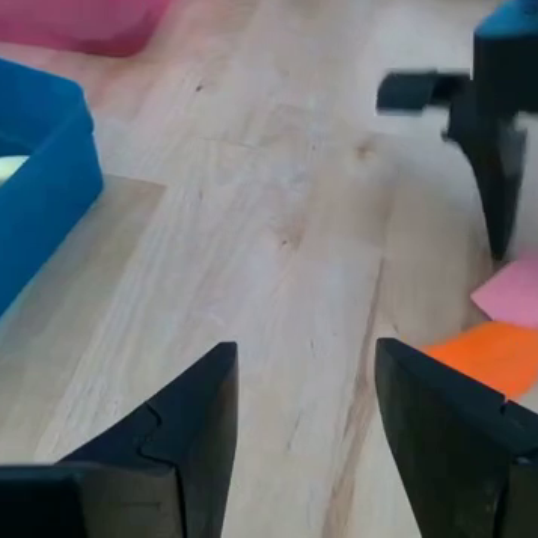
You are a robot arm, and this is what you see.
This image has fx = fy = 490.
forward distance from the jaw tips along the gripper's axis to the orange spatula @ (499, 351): 123 mm.
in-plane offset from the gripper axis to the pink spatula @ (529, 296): 136 mm right / 46 mm down.
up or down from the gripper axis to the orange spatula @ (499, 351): Down.
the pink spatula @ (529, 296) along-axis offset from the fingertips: 146 mm.
